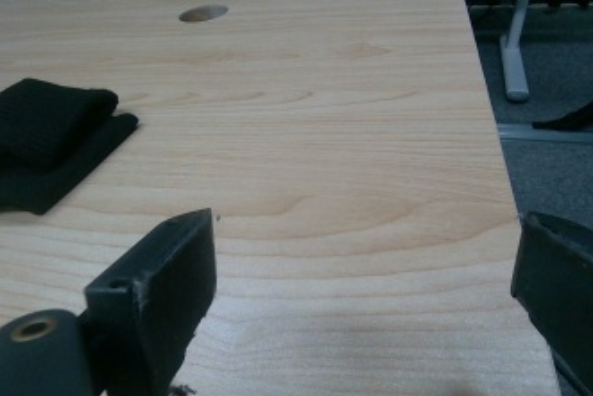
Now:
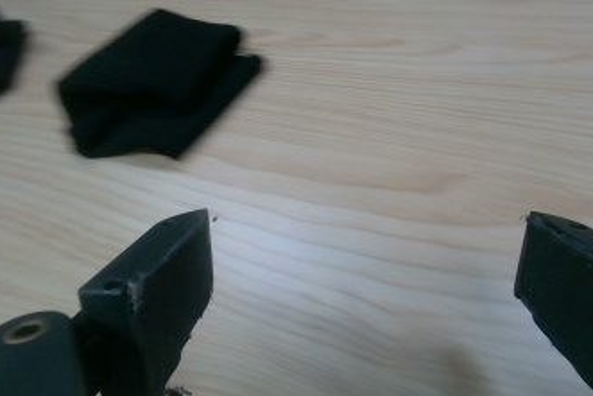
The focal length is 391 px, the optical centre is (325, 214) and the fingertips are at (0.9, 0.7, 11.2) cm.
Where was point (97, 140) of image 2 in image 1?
out of view
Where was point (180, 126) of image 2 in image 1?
[43, 182]
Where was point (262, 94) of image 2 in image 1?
[133, 147]
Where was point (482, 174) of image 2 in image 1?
[324, 193]
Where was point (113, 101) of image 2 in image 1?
out of view
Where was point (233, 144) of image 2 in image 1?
[100, 193]
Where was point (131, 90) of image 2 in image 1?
out of view
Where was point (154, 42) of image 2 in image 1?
[20, 107]
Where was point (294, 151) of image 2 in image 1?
[159, 193]
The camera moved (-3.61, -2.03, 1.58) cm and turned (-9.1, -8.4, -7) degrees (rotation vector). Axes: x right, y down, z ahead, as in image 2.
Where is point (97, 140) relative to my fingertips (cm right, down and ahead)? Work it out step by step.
Same point in image 1: out of view, so can't triangulate
Depth ~ 19.6 cm
Right of the camera = (x - centre x) * depth / focal length = (97 - 325) * 19.6 / 391 = -11.4 cm
Down from the camera = (y - centre y) * depth / focal length = (140 - 214) * 19.6 / 391 = -3.7 cm
Offset = (right, down, depth) - fingertips = (-11.4, -3.7, 19.6) - (0.9, 0.7, 11.2) = (-12.3, -4.4, 8.4) cm
Between the fingers? no
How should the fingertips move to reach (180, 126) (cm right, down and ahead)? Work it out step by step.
Same point in image 1: (43, 182)
Lens distortion: small
Corrected for the turn = (43, 182) rotated by (9.1, 8.4, 7) degrees = (124, 95)
Disparity in x = 124 - 180 = -56 px
Pixels from centre = 124 - 325 = -201 px
Depth = (focal length * move right - pixels from centre * move ahead) / disparity = (391 * (-3.61) - (-201) * 1.58) / (-56) = (-1411.51 - (-317.58)) / (-56) = -1093.93 / (-56) = 19.5 cm
Right of the camera = (x - centre x) * depth / focal length = (180 - 325) * 19.5 / 391 = -7.2 cm
Down from the camera = (y - centre y) * depth / focal length = (126 - 214) * 19.5 / 391 = -4.4 cm
Offset = (right, down, depth) - fingertips = (-7.2, -4.4, 19.5) - (0.9, 0.7, 11.2) = (-8.1, -5.1, 8.3) cm
Between the fingers? no
